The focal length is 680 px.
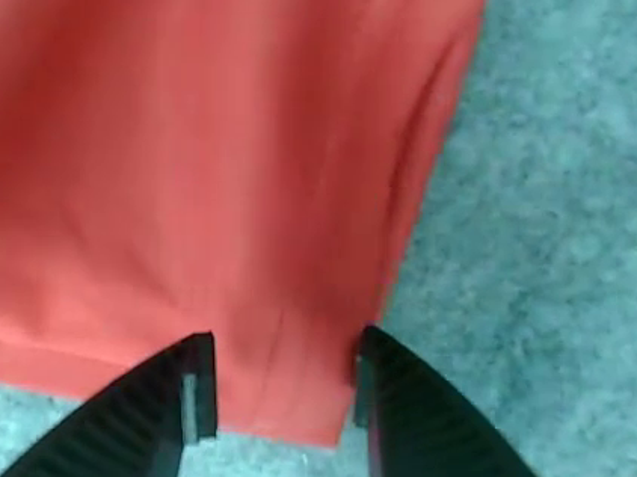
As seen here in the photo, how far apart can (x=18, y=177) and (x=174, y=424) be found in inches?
1.98

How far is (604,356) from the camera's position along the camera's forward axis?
0.151 m

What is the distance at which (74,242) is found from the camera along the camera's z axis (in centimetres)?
12.1

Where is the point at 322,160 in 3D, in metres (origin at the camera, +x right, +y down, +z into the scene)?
(0.001, -0.014, 0.119)

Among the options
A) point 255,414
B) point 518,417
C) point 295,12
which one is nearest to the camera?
point 295,12

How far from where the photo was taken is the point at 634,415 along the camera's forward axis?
15.7 cm

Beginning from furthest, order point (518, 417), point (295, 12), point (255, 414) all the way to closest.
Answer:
point (518, 417)
point (255, 414)
point (295, 12)

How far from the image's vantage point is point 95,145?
117mm

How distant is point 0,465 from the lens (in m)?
0.150

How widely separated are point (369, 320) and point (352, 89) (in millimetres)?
44

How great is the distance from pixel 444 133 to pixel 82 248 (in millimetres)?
69

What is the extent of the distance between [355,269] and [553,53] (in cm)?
5.2

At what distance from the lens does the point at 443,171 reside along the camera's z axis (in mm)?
133

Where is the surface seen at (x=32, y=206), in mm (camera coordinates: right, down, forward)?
(-51, -6, 117)

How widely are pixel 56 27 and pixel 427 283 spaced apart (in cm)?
8.5

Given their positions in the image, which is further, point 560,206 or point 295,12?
point 560,206

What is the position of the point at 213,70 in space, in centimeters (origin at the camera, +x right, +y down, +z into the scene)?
(-1.8, -2.8, 11.3)

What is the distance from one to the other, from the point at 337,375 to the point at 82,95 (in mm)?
70

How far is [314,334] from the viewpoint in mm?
129

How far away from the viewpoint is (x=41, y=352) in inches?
5.06

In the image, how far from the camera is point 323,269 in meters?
0.125

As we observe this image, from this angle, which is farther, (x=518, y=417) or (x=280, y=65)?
(x=518, y=417)

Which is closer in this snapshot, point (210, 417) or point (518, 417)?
point (210, 417)
